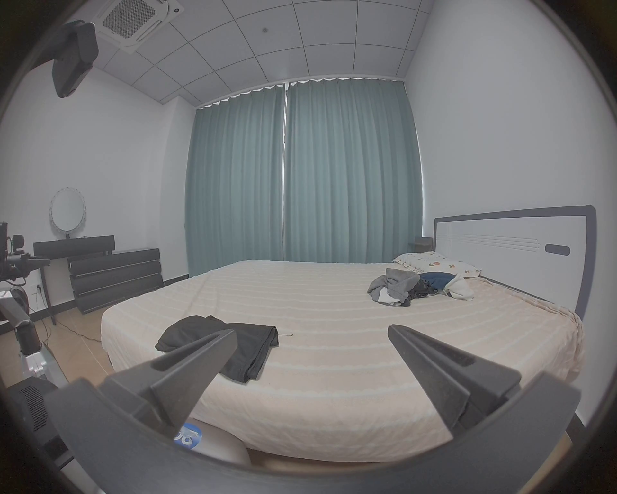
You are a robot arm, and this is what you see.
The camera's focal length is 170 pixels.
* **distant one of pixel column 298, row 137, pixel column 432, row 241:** Pixel column 298, row 137.
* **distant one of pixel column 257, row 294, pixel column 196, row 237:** Pixel column 196, row 237.
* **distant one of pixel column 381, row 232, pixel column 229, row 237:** Pixel column 229, row 237.
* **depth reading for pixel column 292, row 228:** 6.5 ft.
